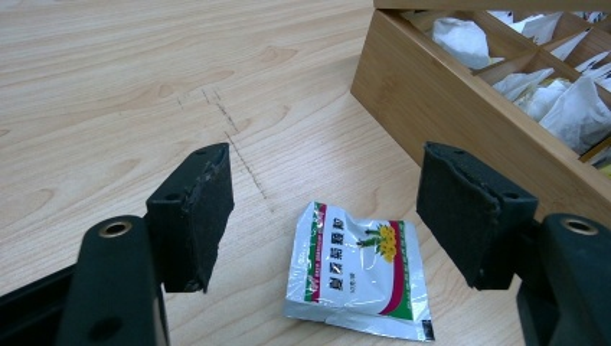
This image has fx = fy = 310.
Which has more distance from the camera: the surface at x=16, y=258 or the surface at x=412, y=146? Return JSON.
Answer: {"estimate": "surface at x=412, y=146"}
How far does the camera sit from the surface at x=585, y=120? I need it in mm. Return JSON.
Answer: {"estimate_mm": 184}
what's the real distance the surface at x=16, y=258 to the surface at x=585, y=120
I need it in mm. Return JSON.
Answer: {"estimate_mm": 331}
